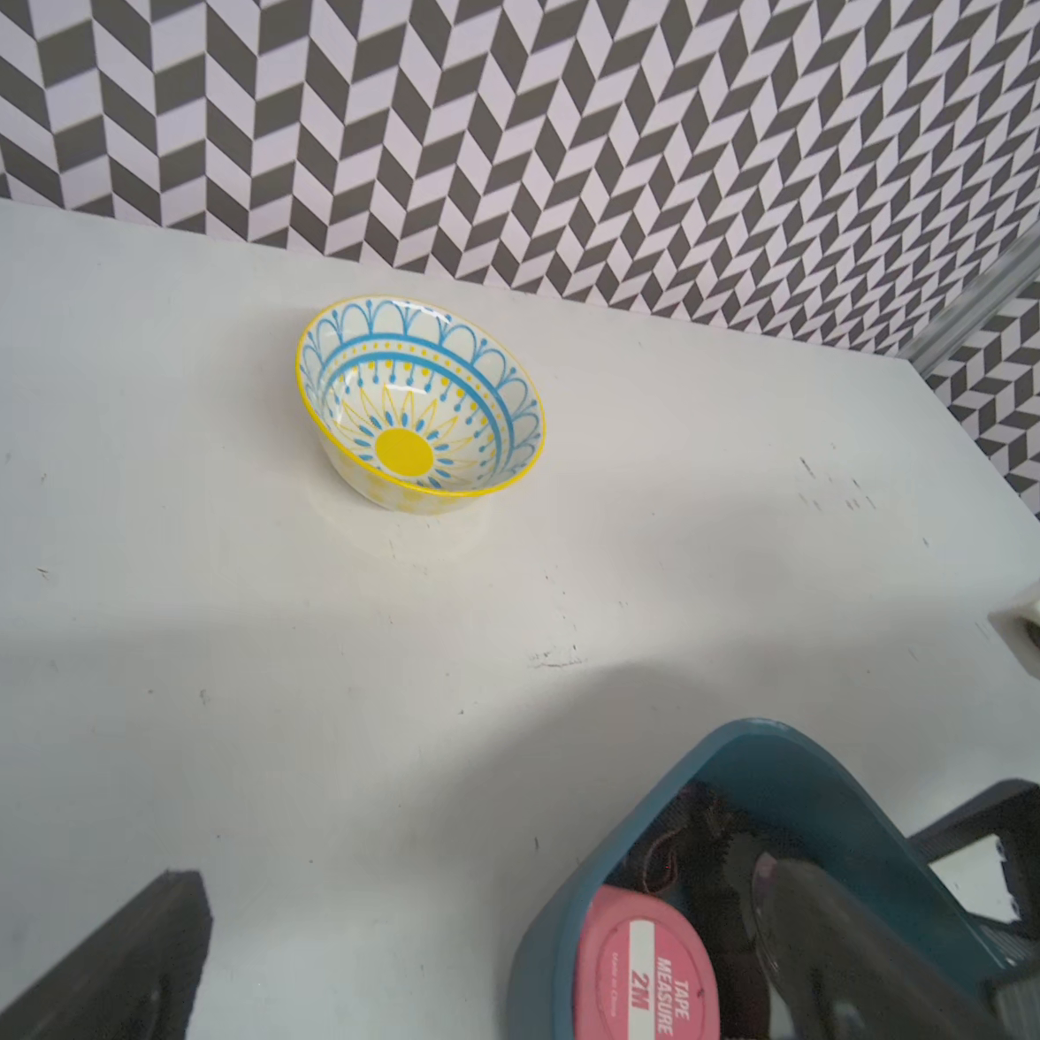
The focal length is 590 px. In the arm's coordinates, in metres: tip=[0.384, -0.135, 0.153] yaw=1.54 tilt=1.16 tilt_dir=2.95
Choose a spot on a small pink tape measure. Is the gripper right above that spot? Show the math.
Small pink tape measure: at (641, 975)
Going straight down, the gripper lands at: (299, 960)
Offset right in the picture ~ 0.120 m
Offset up in the picture ~ -0.003 m
Picture right, in the arm's axes = (cos(yaw), sin(yaw)) = (cos(1.54), sin(1.54)) = (0.031, 1.000)
Picture up, in the arm's axes = (-sin(yaw), cos(yaw)) = (-1.000, 0.031)
Move = offset right * picture right + offset up * picture up = 0.120 * (0.031, 1.000) + (-0.003) * (-1.000, 0.031) = (0.007, 0.120) m
New position = tip + move = (0.384, -0.135) + (0.007, 0.120) = (0.391, -0.015) m
Length of the move = sqrt(0.007**2 + 0.120**2) = 0.120 m
Lined up (within 0.02 m)? 0.120 >= 0.02, so no
